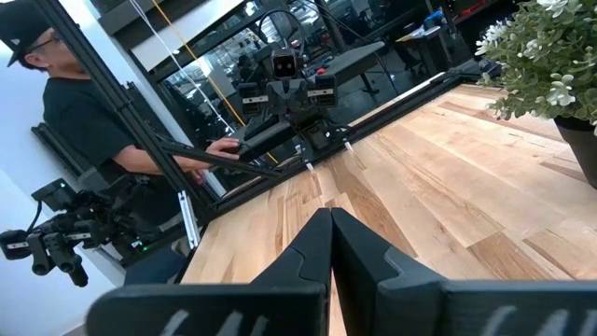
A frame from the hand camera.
Q: Measure how far the spot at x=202, y=56 and the spot at x=516, y=152 are from each other. In feet, please.
A: approximately 10.7 ft
Q: Report the point-to-point distance between the spot at x=163, y=108 and the spot at x=160, y=91. In feet, please.
A: approximately 0.6 ft
Q: Verify: the spot at x=202, y=56 has smaller depth from the camera than the spot at x=350, y=137.
A: no
Q: Along the optical axis, what's the offset from the spot at x=499, y=161 to the spot at x=7, y=142 (feet)?
A: approximately 6.5 ft
Q: Which is closer: the spot at x=160, y=91, the spot at x=516, y=152?
A: the spot at x=516, y=152
Q: what's the real distance the spot at x=350, y=137 to the spot at x=499, y=161
In feet, please.
A: approximately 1.3 ft
Q: Let me know the depth of the spot at x=163, y=108. In feet, please.
A: approximately 10.9 ft
